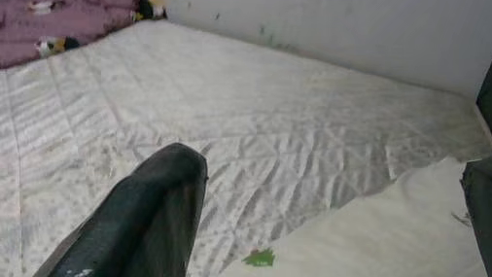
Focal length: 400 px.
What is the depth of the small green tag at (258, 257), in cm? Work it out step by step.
Real size ≈ 4.0 cm
Opposite edges: (243, 260), (274, 256)
Size in pixels = √((274 − 243)² + (260 − 256)²) = 31 px
Depth = focal length × real size / size in pixels = 400 × 4.0 / 31 = 51.6 cm
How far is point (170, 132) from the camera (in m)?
0.881
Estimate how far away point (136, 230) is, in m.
0.064
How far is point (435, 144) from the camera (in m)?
1.079
